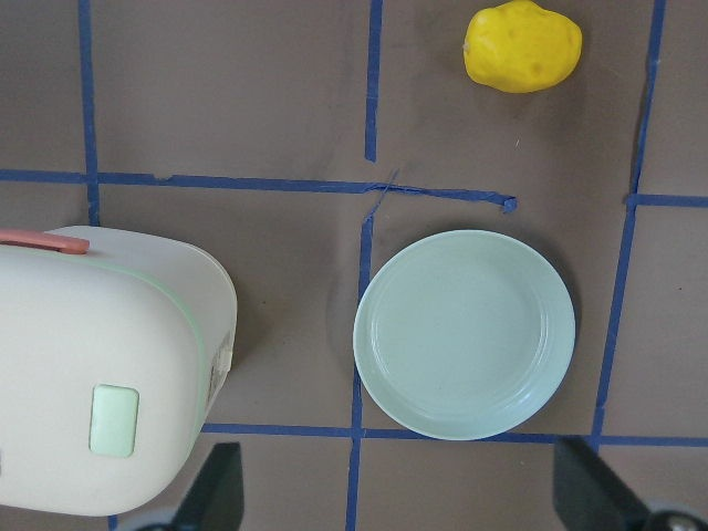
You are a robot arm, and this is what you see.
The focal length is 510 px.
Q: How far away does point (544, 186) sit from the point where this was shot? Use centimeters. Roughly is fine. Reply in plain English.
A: Seen from the camera, point (544, 186) lies at a depth of 45 cm.
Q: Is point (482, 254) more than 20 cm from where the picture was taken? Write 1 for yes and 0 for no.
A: 1
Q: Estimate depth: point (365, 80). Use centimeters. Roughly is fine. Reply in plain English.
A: From where the picture was taken, point (365, 80) is about 44 cm away.
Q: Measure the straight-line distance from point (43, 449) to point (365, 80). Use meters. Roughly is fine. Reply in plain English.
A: The straight-line distance between point (43, 449) and point (365, 80) is 0.35 m.
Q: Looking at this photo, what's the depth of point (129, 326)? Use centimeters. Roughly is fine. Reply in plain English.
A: The camera sees point (129, 326) at a depth of 29 cm.
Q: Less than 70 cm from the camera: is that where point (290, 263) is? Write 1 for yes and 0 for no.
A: 1
